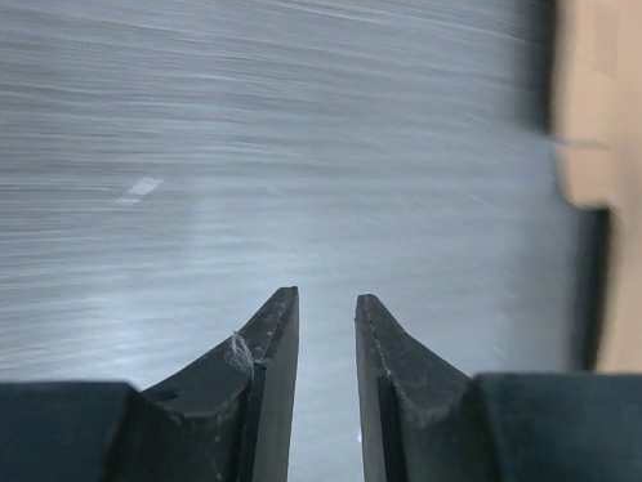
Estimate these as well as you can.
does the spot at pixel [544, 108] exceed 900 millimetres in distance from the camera No
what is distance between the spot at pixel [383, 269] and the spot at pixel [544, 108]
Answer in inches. 8.0 inches
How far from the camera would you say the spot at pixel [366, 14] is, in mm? 336 millimetres
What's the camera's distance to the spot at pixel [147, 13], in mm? 277 millimetres
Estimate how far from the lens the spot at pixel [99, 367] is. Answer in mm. 288 millimetres
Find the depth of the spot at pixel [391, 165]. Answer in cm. 35.9 centimetres
